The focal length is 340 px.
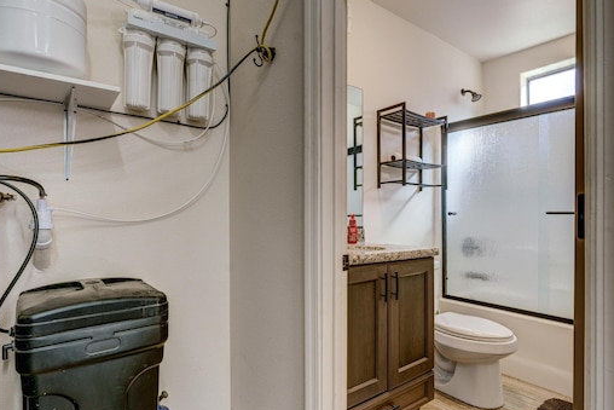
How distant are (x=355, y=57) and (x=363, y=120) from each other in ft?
1.42

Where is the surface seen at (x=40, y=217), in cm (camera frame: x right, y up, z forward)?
(-90, -4, 115)

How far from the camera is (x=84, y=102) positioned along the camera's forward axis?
50.9 inches

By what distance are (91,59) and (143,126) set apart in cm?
33

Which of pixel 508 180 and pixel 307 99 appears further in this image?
pixel 508 180

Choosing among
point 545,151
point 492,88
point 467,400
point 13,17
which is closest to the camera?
point 13,17

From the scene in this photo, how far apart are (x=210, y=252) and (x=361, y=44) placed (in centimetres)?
181

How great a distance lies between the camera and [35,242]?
1.13 metres

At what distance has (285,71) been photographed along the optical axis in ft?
4.12

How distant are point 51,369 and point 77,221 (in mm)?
585

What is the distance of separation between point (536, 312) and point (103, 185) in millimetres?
2960

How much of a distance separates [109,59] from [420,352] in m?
2.08

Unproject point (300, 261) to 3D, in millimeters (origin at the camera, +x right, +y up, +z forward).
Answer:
(-21, -196, 1155)

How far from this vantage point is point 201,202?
5.27ft

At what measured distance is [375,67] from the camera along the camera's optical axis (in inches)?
98.5

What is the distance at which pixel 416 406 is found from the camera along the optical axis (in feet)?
6.01

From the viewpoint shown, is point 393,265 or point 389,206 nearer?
point 393,265

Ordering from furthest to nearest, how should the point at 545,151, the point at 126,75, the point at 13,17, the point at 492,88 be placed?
the point at 492,88 → the point at 545,151 → the point at 126,75 → the point at 13,17

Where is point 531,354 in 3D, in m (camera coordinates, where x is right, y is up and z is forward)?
(1.68, -1.12, 2.45)

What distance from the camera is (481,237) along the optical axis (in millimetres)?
2879

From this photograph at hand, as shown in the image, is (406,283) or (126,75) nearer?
(126,75)

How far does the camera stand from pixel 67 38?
1096mm

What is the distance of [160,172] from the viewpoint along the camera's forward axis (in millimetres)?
1502
